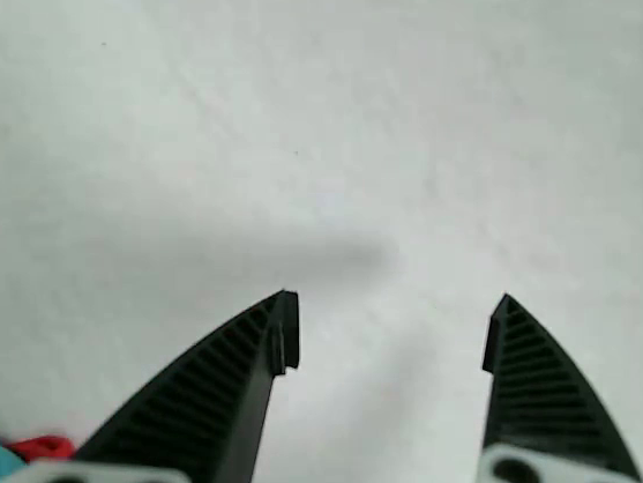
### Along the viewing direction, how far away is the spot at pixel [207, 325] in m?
around 0.176m

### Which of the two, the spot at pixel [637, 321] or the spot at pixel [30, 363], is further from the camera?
the spot at pixel [30, 363]

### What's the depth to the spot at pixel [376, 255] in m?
around 0.163m

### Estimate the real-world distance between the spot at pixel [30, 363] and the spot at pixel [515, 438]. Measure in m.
around 0.169m

